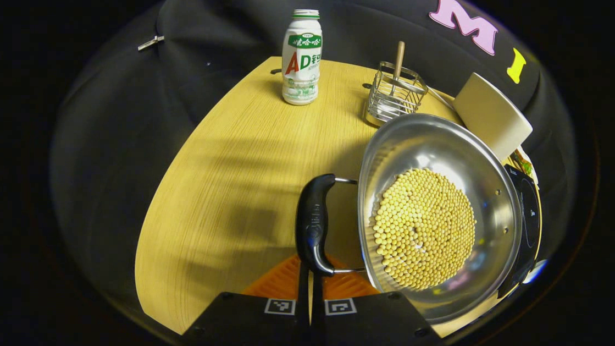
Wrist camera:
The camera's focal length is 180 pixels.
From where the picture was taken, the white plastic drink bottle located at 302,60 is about 20.5 cm away.
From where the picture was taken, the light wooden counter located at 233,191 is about 19.0 cm away.
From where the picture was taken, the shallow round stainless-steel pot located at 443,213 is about 18.3 cm away.
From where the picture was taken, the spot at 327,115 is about 27.6 cm away.
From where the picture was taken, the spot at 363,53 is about 46.8 cm away.
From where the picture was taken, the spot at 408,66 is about 46.9 cm away.
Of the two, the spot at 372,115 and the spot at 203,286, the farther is the spot at 372,115.
